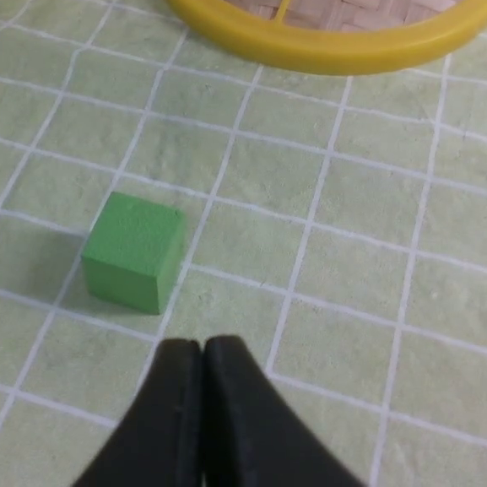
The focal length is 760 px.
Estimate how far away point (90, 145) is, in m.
0.399
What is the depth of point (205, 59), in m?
0.436
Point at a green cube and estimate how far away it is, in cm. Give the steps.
Position in the image: (134, 249)
Opposite edges: (118, 303), (149, 201)
Span in pixels = sqrt((149 - 118)^2 + (303 - 201)^2) = 107 px
True span: about 4.7 cm
Depth = focal length * true span / span in pixels = 760 * 4.7 / 107 = 33.4 cm
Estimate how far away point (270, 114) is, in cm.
41.0
